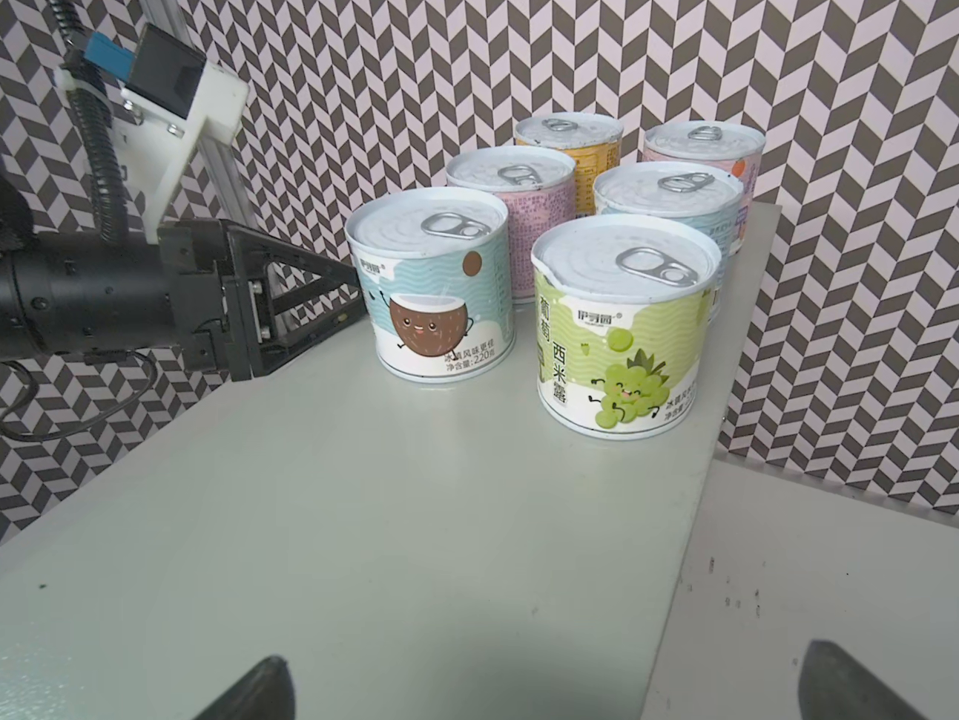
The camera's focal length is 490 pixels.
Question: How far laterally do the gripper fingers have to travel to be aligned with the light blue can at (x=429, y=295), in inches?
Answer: It's 1.3 inches left.

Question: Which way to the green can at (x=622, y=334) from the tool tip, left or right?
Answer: Looks like right.

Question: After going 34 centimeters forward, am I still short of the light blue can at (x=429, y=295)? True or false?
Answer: False.

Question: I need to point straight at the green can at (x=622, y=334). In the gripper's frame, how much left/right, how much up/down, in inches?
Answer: Move the gripper 1.7 inches right and 1.0 inches up.

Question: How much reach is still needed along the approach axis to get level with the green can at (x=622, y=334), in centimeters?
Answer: 11.0 centimeters.

